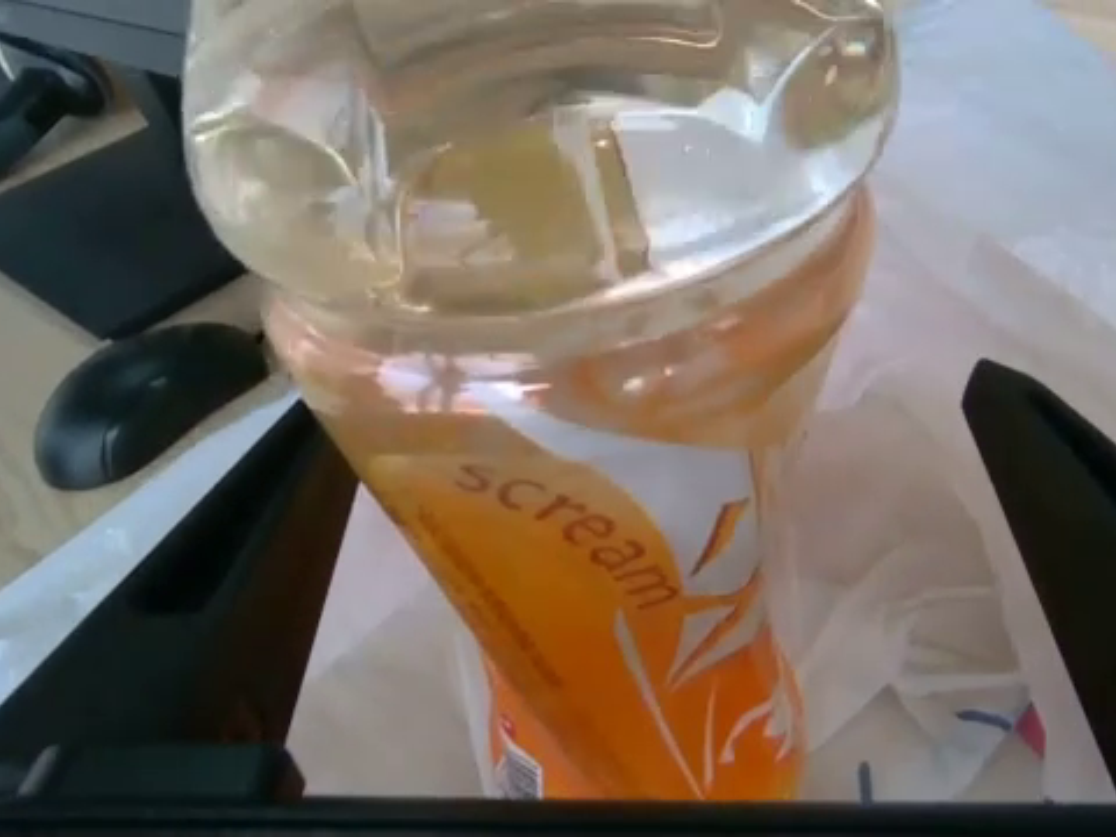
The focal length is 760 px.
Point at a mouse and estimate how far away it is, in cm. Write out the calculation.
Location: (170, 373)
Edges: (106, 346), (176, 442)
Size in the image = sqrt((176 - 106)^2 + (442 - 346)^2) = 119 px
Physical size: about 4.7 cm
Distance = focal length * physical size / size in the image = 760 * 4.7 / 119 = 30.0 cm
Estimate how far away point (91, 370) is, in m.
0.28
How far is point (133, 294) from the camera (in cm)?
35.8
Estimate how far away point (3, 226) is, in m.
0.42
